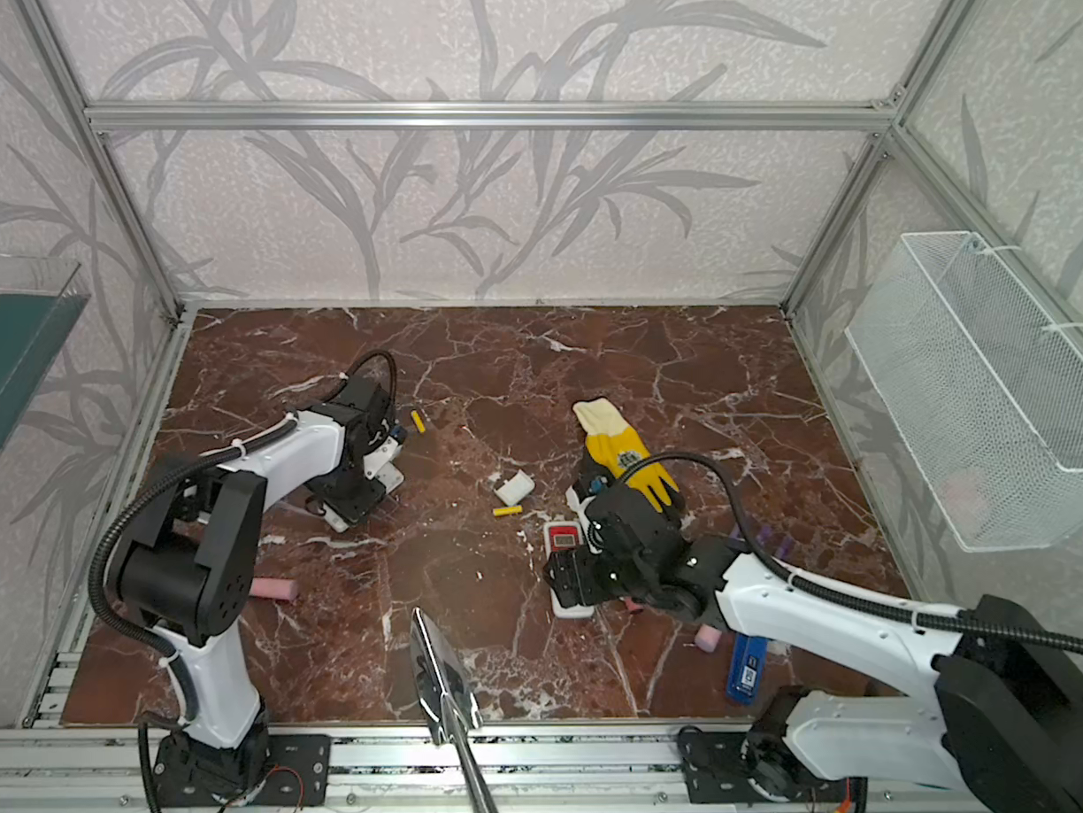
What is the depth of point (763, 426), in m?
1.08
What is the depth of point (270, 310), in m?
1.26
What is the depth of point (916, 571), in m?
0.96
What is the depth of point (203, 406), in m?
1.10
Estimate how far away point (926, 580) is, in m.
0.95
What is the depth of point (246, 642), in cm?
85.8
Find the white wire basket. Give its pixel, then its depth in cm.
(975, 427), 81.8 cm
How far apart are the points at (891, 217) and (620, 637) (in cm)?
77.1
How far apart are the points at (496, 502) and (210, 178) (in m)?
0.70
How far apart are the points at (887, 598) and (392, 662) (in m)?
0.57
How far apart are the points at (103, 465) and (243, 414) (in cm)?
23.6
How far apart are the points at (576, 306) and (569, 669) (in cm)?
65.6
